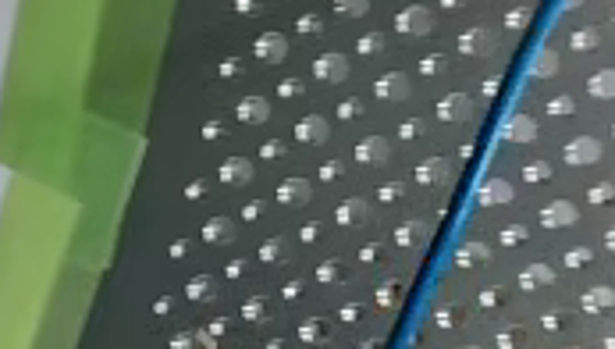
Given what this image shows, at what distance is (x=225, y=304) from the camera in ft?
1.13

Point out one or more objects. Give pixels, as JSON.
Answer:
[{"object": "blue cable", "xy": [499, 129]}]

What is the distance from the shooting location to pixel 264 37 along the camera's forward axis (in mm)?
332

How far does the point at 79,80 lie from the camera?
35.1cm

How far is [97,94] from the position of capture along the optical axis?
1.148ft

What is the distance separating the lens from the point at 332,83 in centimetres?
32.7

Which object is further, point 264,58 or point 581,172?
point 264,58

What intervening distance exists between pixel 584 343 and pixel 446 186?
0.06 m

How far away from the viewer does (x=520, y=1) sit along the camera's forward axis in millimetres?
309

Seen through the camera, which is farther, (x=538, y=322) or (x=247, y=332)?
(x=247, y=332)

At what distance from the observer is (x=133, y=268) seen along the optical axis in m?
0.35

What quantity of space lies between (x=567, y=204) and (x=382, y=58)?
0.230ft

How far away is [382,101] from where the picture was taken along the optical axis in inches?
12.73

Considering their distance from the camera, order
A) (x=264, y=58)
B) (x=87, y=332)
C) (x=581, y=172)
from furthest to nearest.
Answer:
(x=87, y=332) > (x=264, y=58) > (x=581, y=172)

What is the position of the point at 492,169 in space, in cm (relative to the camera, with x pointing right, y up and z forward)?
(5.5, 0.2, 31.6)

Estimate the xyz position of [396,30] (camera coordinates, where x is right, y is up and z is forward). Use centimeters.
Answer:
(2.6, 4.3, 32.0)
